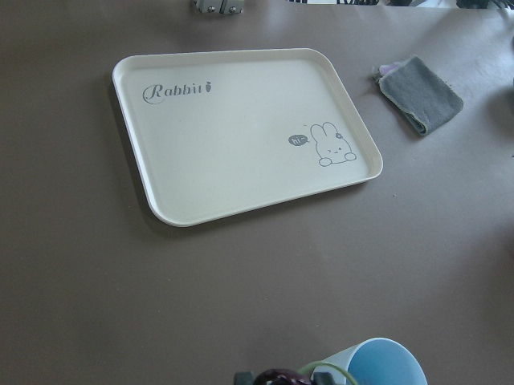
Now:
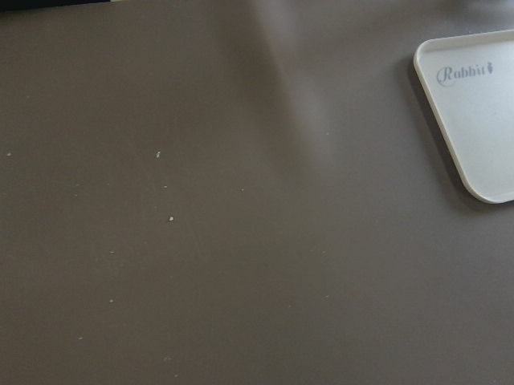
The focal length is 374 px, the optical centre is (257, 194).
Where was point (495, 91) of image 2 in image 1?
[211, 110]
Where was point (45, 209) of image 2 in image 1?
out of view
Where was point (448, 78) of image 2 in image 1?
[157, 95]
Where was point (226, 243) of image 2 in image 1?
out of view
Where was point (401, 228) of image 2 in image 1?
[56, 261]
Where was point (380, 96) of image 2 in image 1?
[64, 110]
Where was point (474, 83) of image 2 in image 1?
[187, 102]
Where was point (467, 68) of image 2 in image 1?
[182, 86]
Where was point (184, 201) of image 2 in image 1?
out of view
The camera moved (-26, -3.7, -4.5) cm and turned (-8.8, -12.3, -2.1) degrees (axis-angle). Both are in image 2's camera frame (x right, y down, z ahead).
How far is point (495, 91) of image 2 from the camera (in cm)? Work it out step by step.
Match in image 1: (211, 110)
Lens distortion: small
Without the rotation = (211, 110) rotated by (8.8, 12.3, 2.1) degrees = (296, 47)
Parallax in x = 296 - 495 = -199 px
Pixels from centre = 296 - 257 = 39 px
Depth = (focal length * move right - pixels from centre * move ahead) / parallax = (374 * (-26) - 39 * (-4.5)) / (-199) = (-9724 - (-175.5)) / (-199) = -9548.5 / (-199) = 48.0 cm
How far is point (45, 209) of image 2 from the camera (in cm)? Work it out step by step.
Match in image 1: out of view, so can't triangulate
Depth: about 36.4 cm
